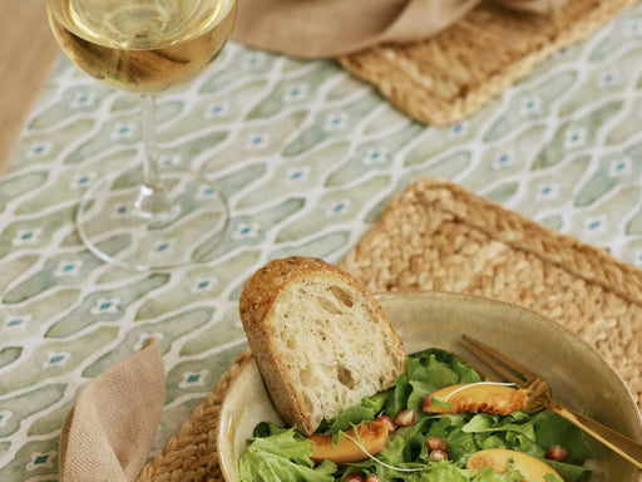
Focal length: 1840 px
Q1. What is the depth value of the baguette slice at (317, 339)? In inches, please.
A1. about 36.6 in

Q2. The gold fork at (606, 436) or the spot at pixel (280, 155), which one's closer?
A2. the gold fork at (606, 436)

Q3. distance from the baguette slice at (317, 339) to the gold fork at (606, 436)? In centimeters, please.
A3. about 15.3 cm

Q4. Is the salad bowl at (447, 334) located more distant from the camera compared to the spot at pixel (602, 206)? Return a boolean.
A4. false

